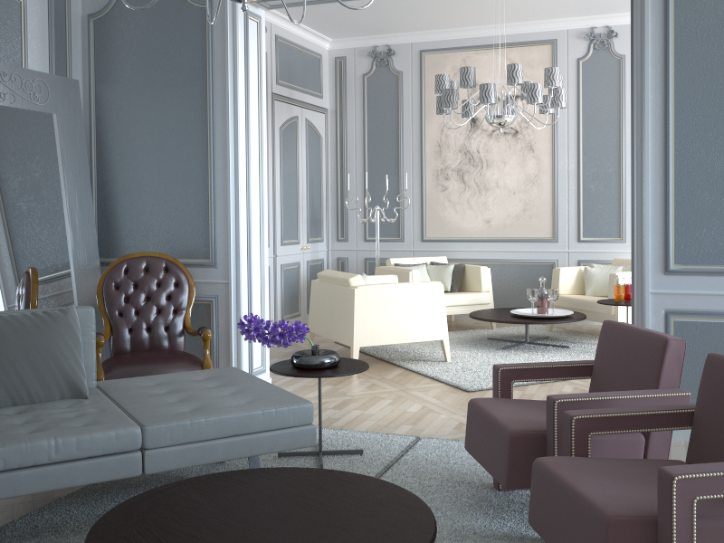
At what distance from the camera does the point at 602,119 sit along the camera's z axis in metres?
7.07

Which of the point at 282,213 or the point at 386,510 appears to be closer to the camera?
the point at 386,510

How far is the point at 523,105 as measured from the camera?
7.30 meters

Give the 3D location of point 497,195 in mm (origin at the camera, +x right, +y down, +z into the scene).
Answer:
(1262, -705, 7447)

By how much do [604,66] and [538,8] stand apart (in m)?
0.85

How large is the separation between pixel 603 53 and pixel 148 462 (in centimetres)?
585

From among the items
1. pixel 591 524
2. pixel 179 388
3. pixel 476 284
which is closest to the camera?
pixel 591 524

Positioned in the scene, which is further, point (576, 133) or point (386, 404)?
point (576, 133)

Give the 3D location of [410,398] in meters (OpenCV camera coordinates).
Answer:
(0.27, 0.70, 4.47)

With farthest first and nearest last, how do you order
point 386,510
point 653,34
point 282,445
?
point 653,34
point 282,445
point 386,510

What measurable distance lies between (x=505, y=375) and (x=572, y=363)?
262 millimetres

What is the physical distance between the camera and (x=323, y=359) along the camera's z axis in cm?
328

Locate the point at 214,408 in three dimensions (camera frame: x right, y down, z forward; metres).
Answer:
(-0.50, 0.47, 2.76)

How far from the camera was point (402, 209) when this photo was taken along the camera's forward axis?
7776 mm

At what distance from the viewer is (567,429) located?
224 cm

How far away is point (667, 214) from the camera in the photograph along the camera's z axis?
3532 mm

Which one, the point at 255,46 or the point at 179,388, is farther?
the point at 255,46

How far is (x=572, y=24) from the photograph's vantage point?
7.08 m

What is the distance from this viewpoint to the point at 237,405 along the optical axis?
9.18 feet

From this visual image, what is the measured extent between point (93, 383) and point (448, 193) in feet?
16.4

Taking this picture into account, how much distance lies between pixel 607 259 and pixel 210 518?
224 inches

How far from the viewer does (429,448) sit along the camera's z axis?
349cm

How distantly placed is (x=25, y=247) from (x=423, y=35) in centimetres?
470
